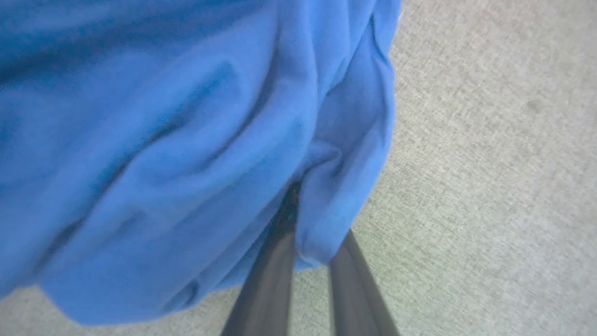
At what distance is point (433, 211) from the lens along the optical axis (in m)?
0.10

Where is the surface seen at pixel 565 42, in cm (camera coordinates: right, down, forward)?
(13.3, -6.3, 10.9)

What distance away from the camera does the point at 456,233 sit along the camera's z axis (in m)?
0.10

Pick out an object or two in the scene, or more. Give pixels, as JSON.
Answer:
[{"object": "blue garment", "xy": [185, 139]}]

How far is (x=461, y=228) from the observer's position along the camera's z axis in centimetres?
10.5

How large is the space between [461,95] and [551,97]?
0.05 meters

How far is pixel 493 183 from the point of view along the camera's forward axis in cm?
10.5

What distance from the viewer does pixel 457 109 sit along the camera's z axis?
0.10 meters

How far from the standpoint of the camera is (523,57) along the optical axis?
106 mm

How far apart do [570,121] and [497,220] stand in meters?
0.06

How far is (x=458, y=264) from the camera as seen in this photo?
0.10m

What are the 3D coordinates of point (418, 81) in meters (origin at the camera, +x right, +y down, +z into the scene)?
(0.053, -0.038, 0.102)

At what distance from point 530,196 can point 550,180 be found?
14 mm

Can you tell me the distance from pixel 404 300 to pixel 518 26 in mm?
138

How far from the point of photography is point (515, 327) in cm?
10.8
